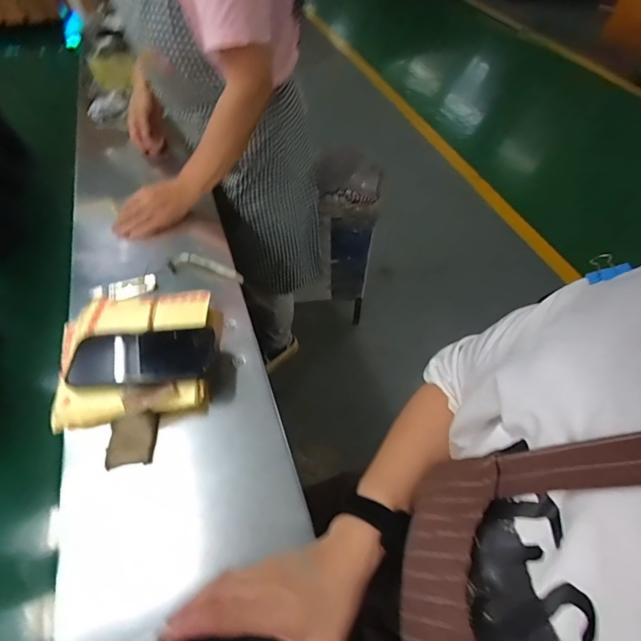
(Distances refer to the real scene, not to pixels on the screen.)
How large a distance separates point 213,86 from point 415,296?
1161 mm

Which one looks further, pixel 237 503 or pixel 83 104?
pixel 237 503

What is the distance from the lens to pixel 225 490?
55.99 inches

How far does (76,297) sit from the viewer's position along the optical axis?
1.068 meters

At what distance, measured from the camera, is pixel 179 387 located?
1.569ft

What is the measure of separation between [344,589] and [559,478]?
203 mm

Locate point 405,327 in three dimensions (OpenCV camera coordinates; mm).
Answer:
(340, 29, 1604)

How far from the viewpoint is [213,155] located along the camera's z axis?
2.126 feet

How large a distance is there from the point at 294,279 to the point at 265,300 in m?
0.129

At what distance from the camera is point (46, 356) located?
0.663m

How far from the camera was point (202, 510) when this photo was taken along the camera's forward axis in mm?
1406

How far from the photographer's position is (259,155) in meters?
0.793

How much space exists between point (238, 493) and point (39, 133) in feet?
5.245

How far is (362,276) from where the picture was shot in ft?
4.420

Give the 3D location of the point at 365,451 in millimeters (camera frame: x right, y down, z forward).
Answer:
(144, 424, 1294)

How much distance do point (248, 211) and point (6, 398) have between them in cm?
55.2

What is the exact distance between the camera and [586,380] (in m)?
0.227

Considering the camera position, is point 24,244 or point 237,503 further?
point 237,503

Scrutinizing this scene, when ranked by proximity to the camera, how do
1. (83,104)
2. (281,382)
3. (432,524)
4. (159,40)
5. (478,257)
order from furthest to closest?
(478,257)
(281,382)
(83,104)
(159,40)
(432,524)

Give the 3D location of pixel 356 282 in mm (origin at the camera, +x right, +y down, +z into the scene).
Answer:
(120, -129, 1354)

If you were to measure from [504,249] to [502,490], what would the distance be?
1709 mm

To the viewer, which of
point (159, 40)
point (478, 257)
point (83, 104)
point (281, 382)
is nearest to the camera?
point (159, 40)

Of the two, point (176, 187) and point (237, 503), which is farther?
point (237, 503)
